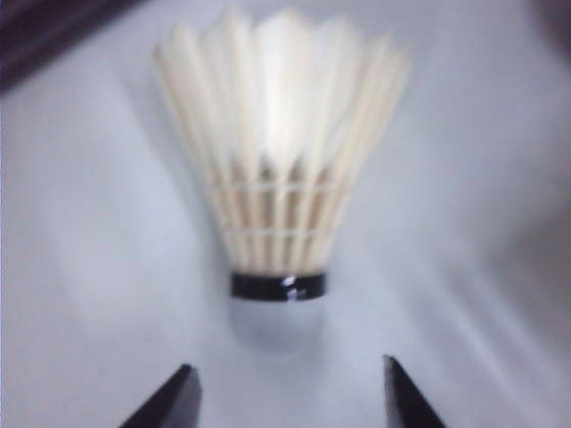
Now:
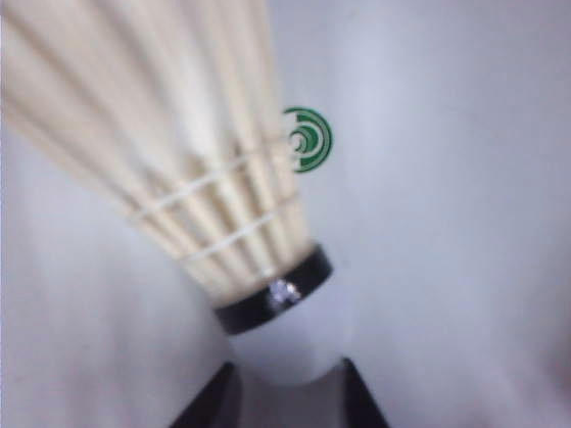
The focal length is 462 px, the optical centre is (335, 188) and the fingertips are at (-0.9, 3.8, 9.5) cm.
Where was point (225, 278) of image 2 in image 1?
[247, 256]
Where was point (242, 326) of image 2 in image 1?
[245, 295]
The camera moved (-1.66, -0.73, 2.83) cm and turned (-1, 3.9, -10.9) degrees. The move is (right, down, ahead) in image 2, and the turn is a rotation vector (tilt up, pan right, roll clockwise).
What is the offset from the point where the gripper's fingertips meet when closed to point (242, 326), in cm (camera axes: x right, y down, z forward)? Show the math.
Same point in image 1: (245, 295)
Lens distortion: small
Without the rotation = (245, 295) rotated by (1, -3.9, 10.9) degrees = (194, 266)
Parallax in y = 266 - 326 = -60 px
Pixels from centre = 266 - 188 = 78 px
Depth = (focal length * move down - pixels from centre * move ahead) / parallax = (462 * (-0.73) - 78 * 2.83) / (-60) = (-337.26 - 220.74) / (-60) = -558 / (-60) = 9.3 cm
Right of the camera = (x - centre x) * depth / focal length = (242 - 335) * 9.3 / 462 = -1.9 cm
Down from the camera = (y - centre y) * depth / focal length = (326 - 188) * 9.3 / 462 = 2.8 cm
Offset = (right, down, depth) - fingertips = (-1.9, 2.8, 9.3) - (-0.9, 3.8, 9.5) = (-1.0, -1.0, -0.2) cm
If I closed now, would that point be between the fingertips? yes
